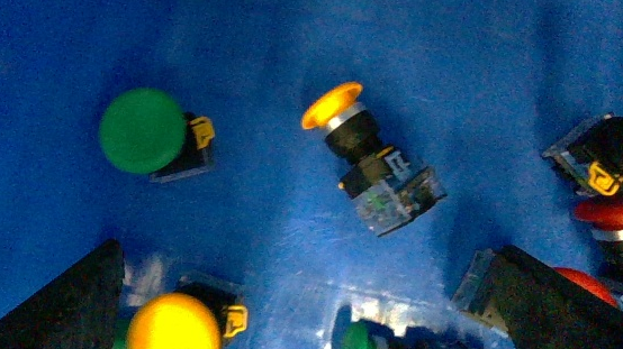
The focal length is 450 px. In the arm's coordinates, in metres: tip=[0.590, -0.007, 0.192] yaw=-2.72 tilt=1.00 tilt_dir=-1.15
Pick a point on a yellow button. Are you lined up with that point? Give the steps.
Yellow button: pixel (174, 341)
Going straight down, the gripper lands at: (274, 326)
Error right in the picture ≈ -0.041 m
Error up in the picture ≈ -0.013 m
Picture right, in the arm's axes = (cos(yaw), sin(yaw)) = (cos(-2.72), sin(-2.72)) = (-0.912, -0.409)
Picture up, in the arm's axes = (-sin(yaw), cos(yaw)) = (0.409, -0.912)
Move = error right · picture right + error up · picture up = -0.041 · (-0.912, -0.409) + (-0.013) · (0.409, -0.912) = (0.032, 0.029) m
New position = tip + move = (0.590, -0.007) + (0.032, 0.029) = (0.622, 0.022) m
Length of the move = √(0.032² + 0.029²) = 0.043 m
Lined up (within 0.02 m)? 0.043 ≥ 0.02, so no
